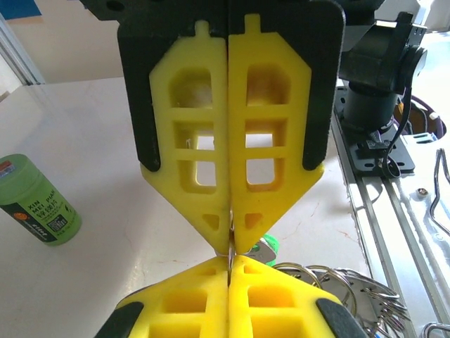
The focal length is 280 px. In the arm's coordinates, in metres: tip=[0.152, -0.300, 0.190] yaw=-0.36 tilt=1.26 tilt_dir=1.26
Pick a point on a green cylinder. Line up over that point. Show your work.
Green cylinder: at (39, 201)
Spot straight below the gripper: (230, 271)
Gap right in the picture ~ -0.216 m
Gap up in the picture ~ 0.139 m
Picture right, in the arm's axes = (cos(yaw), sin(yaw)) = (cos(-0.36), sin(-0.36)) = (0.936, -0.352)
Picture up, in the arm's axes = (-sin(yaw), cos(yaw)) = (0.352, 0.936)
Move = gap right * picture right + gap up * picture up = -0.216 * (0.936, -0.352) + 0.139 * (0.352, 0.936) = (-0.153, 0.206) m
Goal = tip + move = (0.152, -0.300) + (-0.153, 0.206) = (-0.001, -0.094) m
Distance to move = sqrt((-0.153)**2 + 0.206**2) = 0.257 m
Lined up before moving (within 0.02 m)? 0.257 >= 0.02, so no
